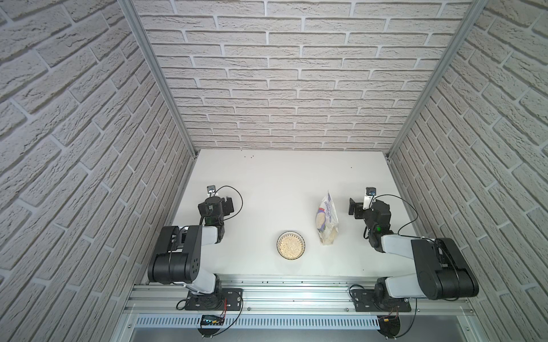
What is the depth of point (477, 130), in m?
0.709
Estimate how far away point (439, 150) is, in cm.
88.2
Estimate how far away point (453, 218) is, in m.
0.806
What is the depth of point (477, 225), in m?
0.707
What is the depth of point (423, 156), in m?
0.979
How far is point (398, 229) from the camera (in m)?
0.664
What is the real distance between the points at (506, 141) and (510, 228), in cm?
25.6
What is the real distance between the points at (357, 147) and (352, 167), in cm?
14.2
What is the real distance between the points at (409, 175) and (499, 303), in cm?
59.9
